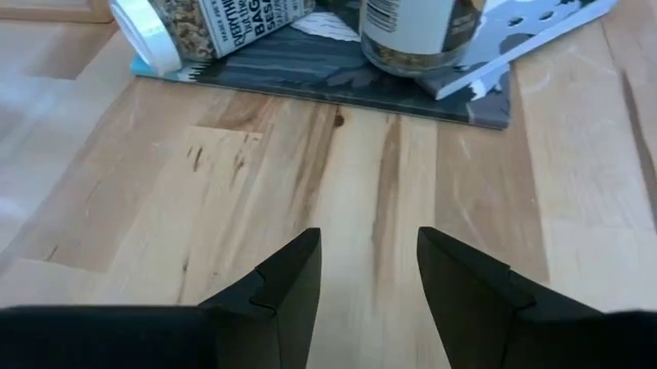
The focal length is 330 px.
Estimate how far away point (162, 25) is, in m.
0.159
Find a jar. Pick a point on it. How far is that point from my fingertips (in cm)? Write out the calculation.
Where the fingertips would meet: at (362, 246), depth ≈ 11.0 cm
Jar: at (416, 32), depth ≈ 14.5 cm
Ahead = object depth - fingertip depth = 14.5 - 11.0 = 3.5 cm
Right of the fingertips ≈ 2.7 cm
Down from the fingertips ≈ -8.8 cm
Total distance = √(ahead² + right² + down²) = √(3.5² + 2.7² + (-8.8)²) = 9.8 cm
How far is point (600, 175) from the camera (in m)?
0.148
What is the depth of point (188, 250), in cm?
14.0
